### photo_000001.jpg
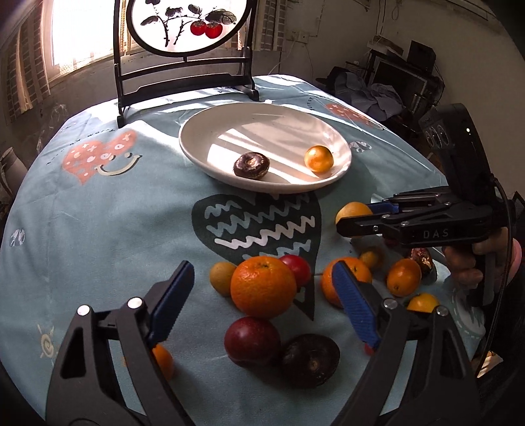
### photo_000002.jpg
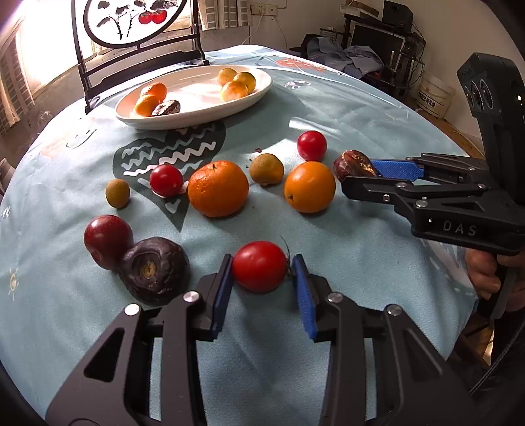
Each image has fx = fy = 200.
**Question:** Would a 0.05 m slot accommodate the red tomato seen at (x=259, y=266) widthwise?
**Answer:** Yes.

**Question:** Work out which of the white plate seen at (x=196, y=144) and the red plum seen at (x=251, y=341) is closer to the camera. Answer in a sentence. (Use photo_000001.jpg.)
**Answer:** Out of the white plate seen at (x=196, y=144) and the red plum seen at (x=251, y=341), closest to the camera is the red plum.

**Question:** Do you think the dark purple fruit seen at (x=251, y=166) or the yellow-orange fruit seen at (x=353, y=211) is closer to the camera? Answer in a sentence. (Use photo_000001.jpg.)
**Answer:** Comparing the dark purple fruit seen at (x=251, y=166) with the yellow-orange fruit seen at (x=353, y=211), the nearer to the camera is the yellow-orange fruit.

